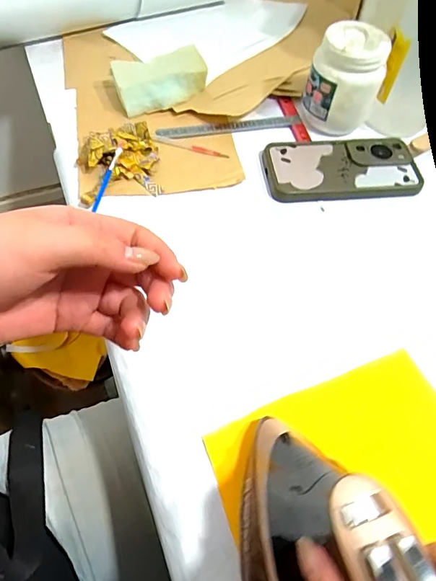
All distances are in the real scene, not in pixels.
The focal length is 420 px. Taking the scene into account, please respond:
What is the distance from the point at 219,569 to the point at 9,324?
7.85 inches

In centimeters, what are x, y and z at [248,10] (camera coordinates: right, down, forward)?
(4.4, -39.9, 60.2)

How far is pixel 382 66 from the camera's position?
17.02 inches

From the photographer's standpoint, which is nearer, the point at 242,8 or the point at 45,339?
the point at 242,8

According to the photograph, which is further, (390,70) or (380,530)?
(390,70)

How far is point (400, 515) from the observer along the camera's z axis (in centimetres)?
17.7

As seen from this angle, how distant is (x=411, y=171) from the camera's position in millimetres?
454

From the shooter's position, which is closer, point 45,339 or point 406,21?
point 406,21

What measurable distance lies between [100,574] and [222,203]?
371mm

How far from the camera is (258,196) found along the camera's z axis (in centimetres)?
43.2

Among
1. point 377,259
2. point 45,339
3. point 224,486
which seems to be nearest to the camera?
point 224,486

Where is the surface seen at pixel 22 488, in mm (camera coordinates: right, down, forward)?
(-178, 180, 384)

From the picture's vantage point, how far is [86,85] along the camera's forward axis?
1.676ft

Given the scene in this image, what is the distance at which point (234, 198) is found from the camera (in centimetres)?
43.6

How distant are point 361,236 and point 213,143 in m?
0.192

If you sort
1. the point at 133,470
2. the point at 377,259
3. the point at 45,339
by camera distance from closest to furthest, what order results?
1. the point at 133,470
2. the point at 377,259
3. the point at 45,339

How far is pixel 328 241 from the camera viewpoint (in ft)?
1.438

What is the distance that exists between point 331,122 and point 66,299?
1.182ft

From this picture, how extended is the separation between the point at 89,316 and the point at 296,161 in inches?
11.33

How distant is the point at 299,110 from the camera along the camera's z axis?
505 mm

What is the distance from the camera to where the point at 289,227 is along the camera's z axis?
1.431 ft

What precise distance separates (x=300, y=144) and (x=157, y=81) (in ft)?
0.575

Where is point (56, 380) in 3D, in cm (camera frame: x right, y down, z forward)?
(-28.4, 15.9, 74.4)
